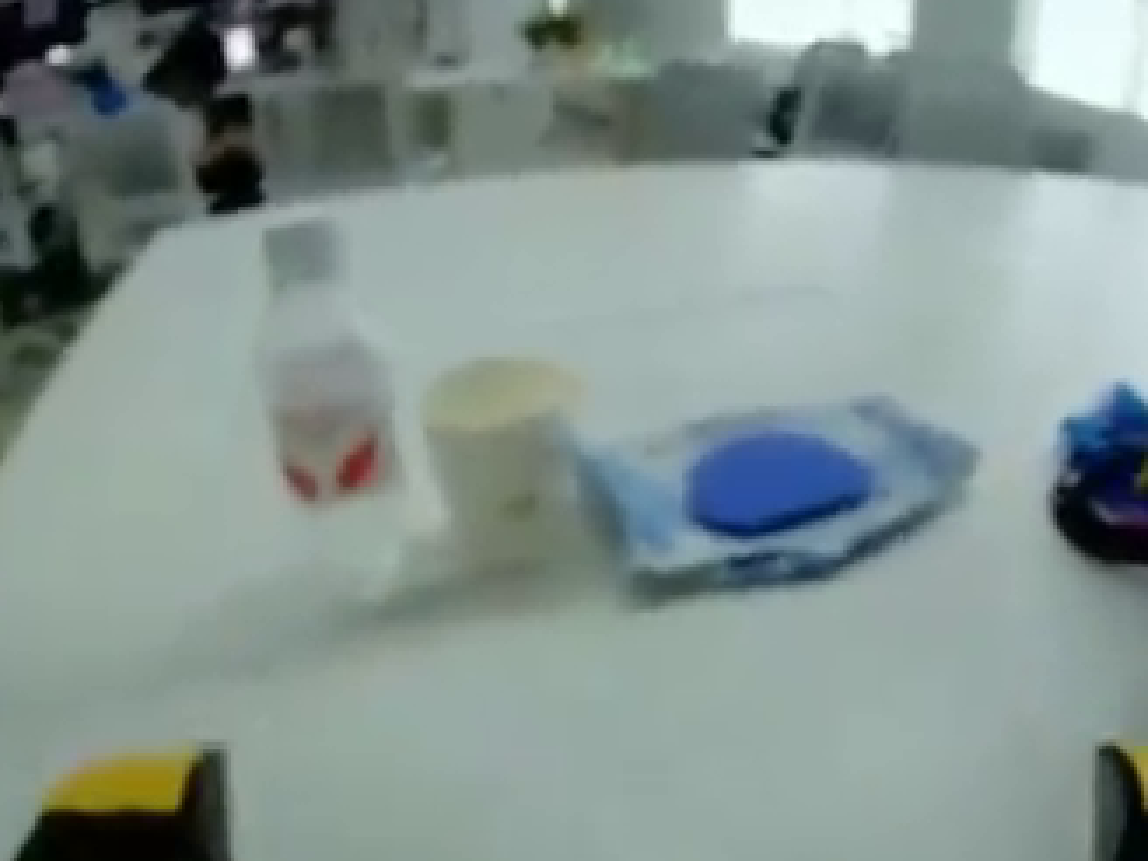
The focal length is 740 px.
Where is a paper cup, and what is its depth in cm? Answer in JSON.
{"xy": [495, 414], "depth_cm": 31.1}
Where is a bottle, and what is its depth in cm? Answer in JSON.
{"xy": [323, 376], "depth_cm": 29.7}
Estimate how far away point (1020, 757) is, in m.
0.260
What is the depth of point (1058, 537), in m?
0.383
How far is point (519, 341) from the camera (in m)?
0.570
